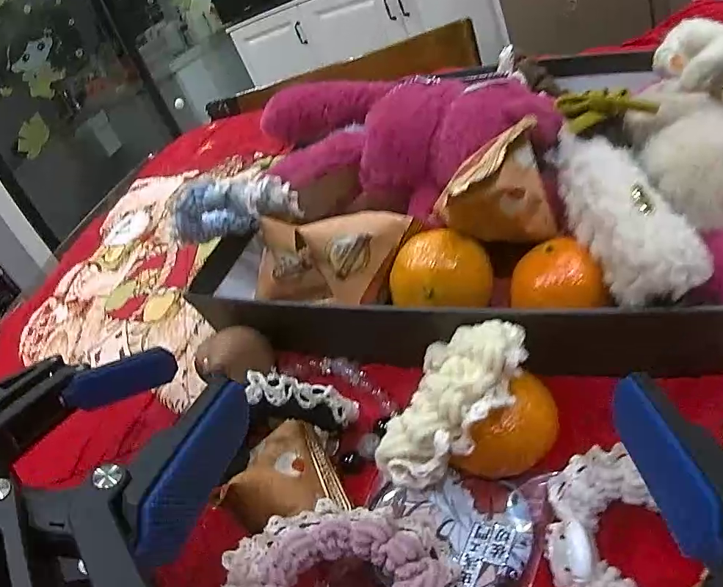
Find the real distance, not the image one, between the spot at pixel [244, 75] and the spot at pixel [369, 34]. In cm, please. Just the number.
86.6
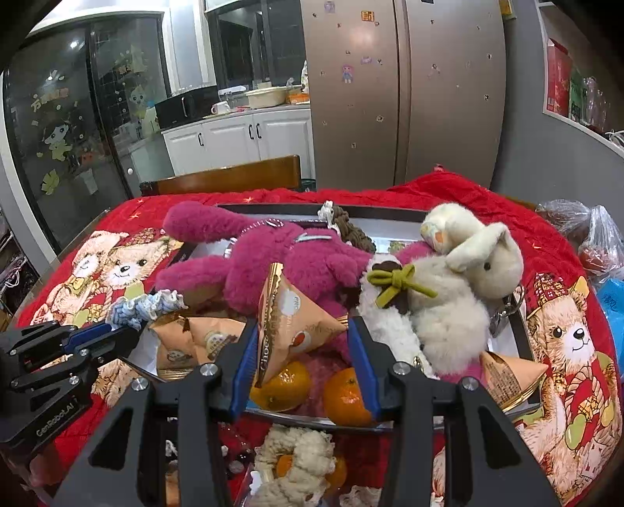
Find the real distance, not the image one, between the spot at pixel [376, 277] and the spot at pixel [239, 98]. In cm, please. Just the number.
191.5
